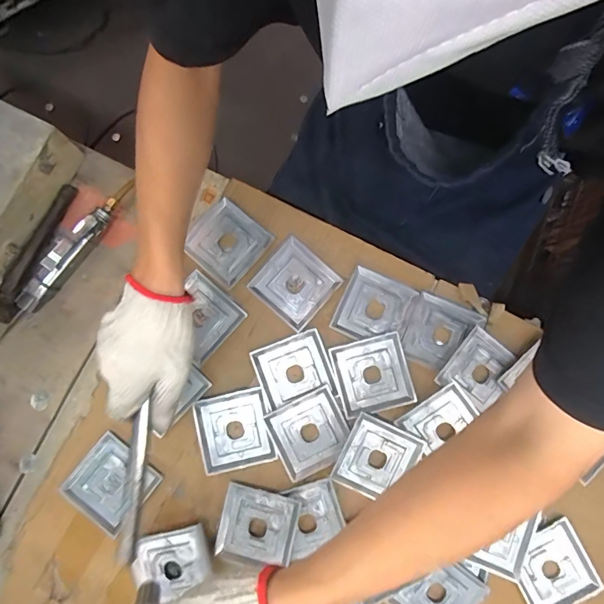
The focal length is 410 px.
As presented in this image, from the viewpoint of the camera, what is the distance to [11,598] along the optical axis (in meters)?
0.47

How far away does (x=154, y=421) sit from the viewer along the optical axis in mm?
402

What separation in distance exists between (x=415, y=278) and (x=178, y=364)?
1.041ft

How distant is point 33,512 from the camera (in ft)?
1.61

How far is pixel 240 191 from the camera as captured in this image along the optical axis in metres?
0.54

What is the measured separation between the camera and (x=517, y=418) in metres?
0.29

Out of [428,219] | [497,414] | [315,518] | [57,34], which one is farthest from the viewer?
[57,34]

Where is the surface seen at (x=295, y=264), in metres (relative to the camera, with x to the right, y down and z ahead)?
(-0.009, -0.047, 0.522)

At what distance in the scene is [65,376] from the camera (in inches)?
20.12

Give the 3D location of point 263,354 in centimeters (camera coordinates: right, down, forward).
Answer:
(-4.8, 6.6, 51.0)

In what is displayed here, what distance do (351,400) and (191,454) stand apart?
20.8cm

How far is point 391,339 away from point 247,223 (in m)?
0.23

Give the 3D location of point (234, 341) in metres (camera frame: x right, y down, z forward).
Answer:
(-0.084, 0.050, 0.512)

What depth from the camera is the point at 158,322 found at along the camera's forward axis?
37.0cm

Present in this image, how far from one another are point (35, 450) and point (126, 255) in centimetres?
26.5

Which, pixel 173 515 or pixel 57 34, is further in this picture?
pixel 57 34

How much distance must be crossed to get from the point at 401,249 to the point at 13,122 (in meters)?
0.49

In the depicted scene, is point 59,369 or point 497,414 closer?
point 497,414

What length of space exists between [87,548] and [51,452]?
12.1 centimetres

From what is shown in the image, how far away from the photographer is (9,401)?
1.672 ft

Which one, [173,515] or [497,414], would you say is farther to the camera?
[173,515]

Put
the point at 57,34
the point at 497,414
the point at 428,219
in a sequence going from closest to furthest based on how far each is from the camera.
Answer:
1. the point at 497,414
2. the point at 428,219
3. the point at 57,34

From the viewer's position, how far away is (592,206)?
2.998 feet
